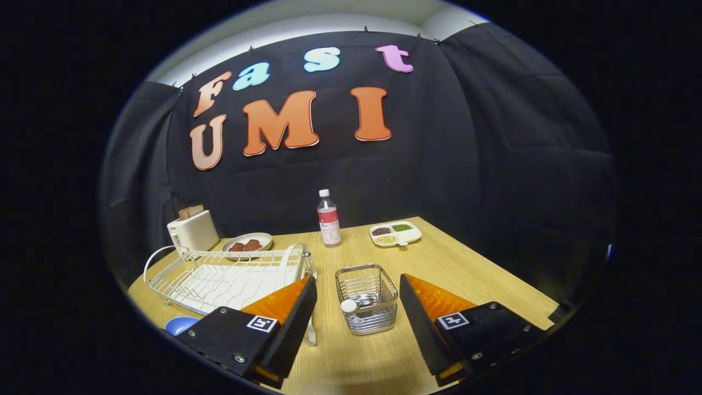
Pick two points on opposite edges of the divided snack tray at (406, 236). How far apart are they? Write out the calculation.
Actual size: about 15.4 cm
Edge pixels: (370, 235), (420, 231)
Apparent size = sqrt((420 - 370)^2 + (235 - 231)^2) = 50 px
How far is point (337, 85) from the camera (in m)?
0.624
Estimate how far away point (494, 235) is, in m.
0.623
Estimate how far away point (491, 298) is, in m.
0.204
